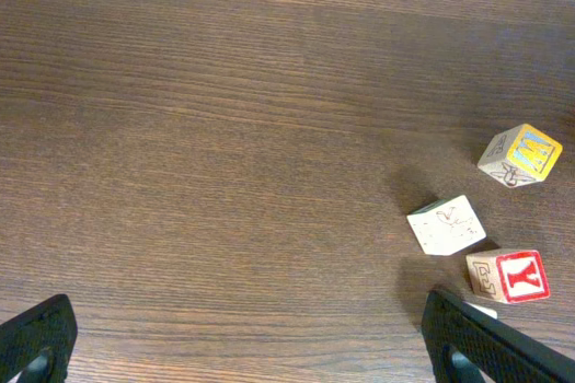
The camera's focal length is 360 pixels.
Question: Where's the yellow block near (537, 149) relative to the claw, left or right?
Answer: To line up with the yellow block near (537, 149), the gripper must shift right.

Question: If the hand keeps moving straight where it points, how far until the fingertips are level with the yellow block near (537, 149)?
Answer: Moving straight along its axis, the tool tip reaches the level of the yellow block near (537, 149) after 15.6 cm.

